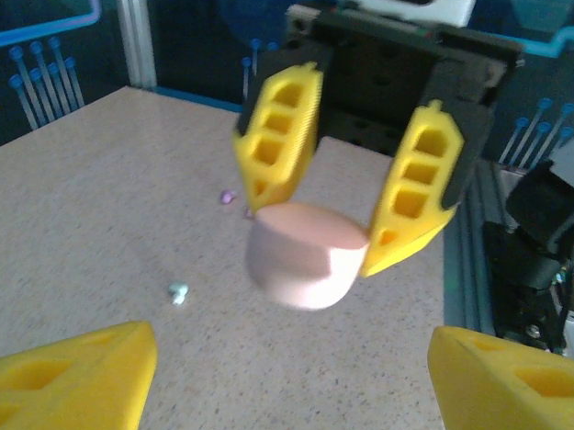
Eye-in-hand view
(1) Is the distance from the camera to the green earbud at pixel x=179, y=291 greater than the distance to the pink case at pixel x=300, y=260? Yes or no?
Solution: Yes.
(2) How big is the depth gap between the purple earbud at pixel x=227, y=196 and the spot at x=288, y=93 in inches?
Solution: Roughly 14.6 in.
(3) Is it the table at pixel x=84, y=177 or the spot at x=110, y=226 that's farther from the camera?
Solution: The table at pixel x=84, y=177.
(4) What depth does the camera see the spot at x=256, y=36 at in inches?
Solution: Roughly 26.8 in.
(5) Distance of the spot at x=496, y=248 from the lens in inches?
Solution: Roughly 18.9 in.
(6) the camera and the spot at x=65, y=141 less than 34 in apart? Yes or no?
Solution: Yes.
